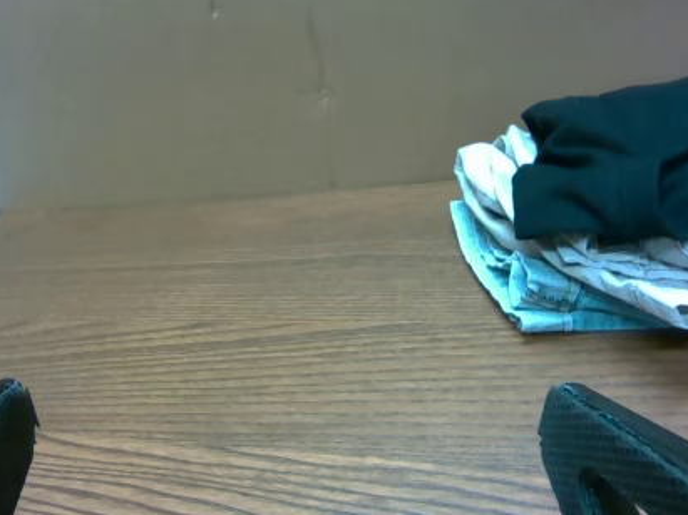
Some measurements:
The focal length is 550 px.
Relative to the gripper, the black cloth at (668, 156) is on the right.
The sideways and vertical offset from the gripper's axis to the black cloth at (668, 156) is 8.4 inches to the right and 1.0 inches down.
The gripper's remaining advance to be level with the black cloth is 8.6 inches.
